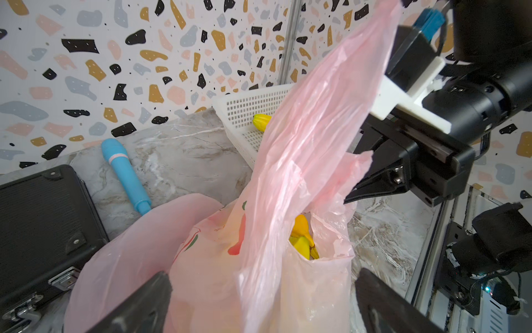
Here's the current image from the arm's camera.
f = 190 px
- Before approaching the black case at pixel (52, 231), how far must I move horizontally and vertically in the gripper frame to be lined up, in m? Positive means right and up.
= [-0.309, -0.107]
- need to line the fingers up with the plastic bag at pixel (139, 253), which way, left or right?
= left
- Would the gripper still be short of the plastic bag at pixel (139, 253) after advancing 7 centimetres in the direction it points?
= yes
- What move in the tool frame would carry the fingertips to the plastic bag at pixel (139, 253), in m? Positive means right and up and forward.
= [-0.172, -0.123, 0.123]
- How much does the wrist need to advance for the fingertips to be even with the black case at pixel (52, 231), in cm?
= 14.6
